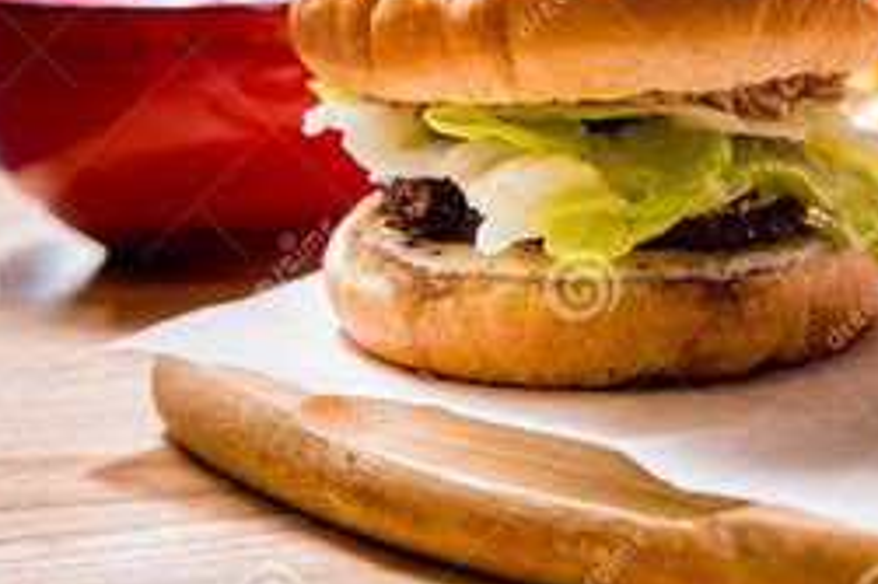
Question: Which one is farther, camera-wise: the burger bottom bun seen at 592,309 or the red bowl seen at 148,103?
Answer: I think the red bowl.

